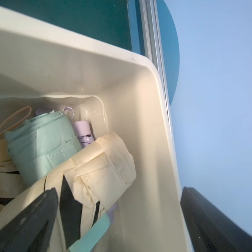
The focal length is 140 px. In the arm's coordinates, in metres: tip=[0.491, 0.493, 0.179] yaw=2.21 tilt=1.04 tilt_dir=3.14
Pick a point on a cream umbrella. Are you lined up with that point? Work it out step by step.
Cream umbrella: at (101, 165)
Where the gripper would land, going straight down: (92, 194)
Offset right in the image ≈ 0.007 m
Offset up in the image ≈ 0.021 m
Image right, in the arm's axes = (cos(yaw), sin(yaw)) = (cos(2.21), sin(2.21)) = (-0.597, 0.803)
Image up, in the arm's axes = (-sin(yaw), cos(yaw)) = (-0.803, -0.597)
Move = offset right · image right + offset up · image up = 0.007 · (-0.597, 0.803) + 0.021 · (-0.803, -0.597) = (-0.021, -0.007) m
Target = tip + move = (0.491, 0.493) + (-0.021, -0.007) = (0.470, 0.486) m
Length of the move = √((-0.021)² + (-0.007)²) = 0.022 m
Lined up (within 0.02 m)? 0.022 ≥ 0.02, so no
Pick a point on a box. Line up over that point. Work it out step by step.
Box: at (134, 97)
Where the gripper would land, going straight down: (92, 194)
Offset right in the image ≈ 0.062 m
Offset up in the image ≈ 0.101 m
Image right, in the arm's axes = (cos(yaw), sin(yaw)) = (cos(2.21), sin(2.21)) = (-0.597, 0.803)
Image up, in the arm's axes = (-sin(yaw), cos(yaw)) = (-0.803, -0.597)
Move = offset right · image right + offset up · image up = 0.062 · (-0.597, 0.803) + 0.101 · (-0.803, -0.597) = (-0.118, -0.011) m
Target = tip + move = (0.491, 0.493) + (-0.118, -0.011) = (0.373, 0.482) m
Length of the move = √((-0.118)² + (-0.011)²) = 0.119 m
Already lined up (within 0.02 m)? 0.119 ≥ 0.02, so no
